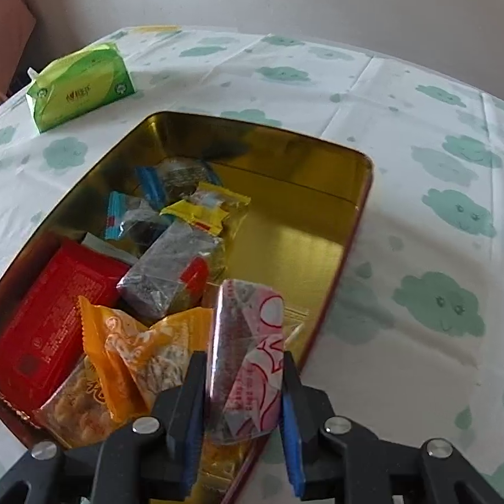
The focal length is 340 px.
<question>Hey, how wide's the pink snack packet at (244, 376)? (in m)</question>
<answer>0.022 meters</answer>
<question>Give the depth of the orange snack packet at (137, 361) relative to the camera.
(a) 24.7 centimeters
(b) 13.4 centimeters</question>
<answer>(b) 13.4 centimeters</answer>
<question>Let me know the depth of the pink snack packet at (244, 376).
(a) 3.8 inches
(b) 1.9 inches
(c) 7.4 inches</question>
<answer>(a) 3.8 inches</answer>
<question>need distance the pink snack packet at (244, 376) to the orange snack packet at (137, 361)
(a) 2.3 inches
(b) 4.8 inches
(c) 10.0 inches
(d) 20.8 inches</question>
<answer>(a) 2.3 inches</answer>
